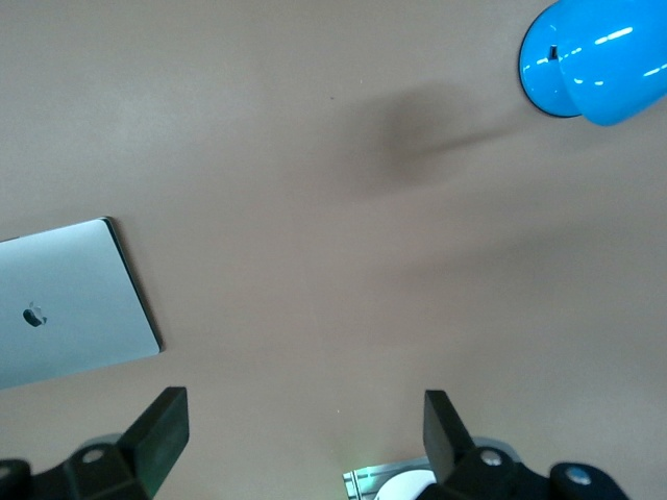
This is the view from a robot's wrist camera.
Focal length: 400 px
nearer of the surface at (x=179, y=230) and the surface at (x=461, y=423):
The surface at (x=461, y=423).
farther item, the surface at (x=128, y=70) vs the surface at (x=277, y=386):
The surface at (x=277, y=386).
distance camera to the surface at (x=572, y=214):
56.5 cm.
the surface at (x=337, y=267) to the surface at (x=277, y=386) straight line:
21.5 cm.
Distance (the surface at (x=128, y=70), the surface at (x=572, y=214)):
62.2 cm.
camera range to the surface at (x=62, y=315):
57.3 cm.
